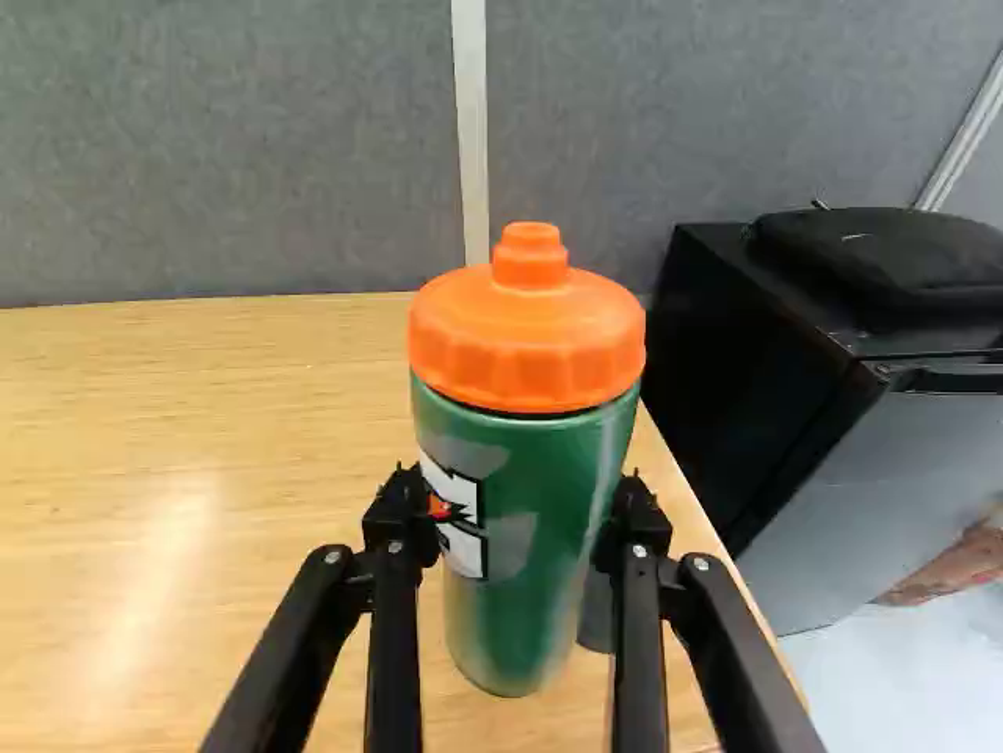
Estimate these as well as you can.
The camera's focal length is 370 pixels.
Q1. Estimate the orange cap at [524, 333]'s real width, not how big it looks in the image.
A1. About 6.2 cm, judging by the image.

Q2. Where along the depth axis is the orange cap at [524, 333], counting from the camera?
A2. About 8.8 cm from the camera.

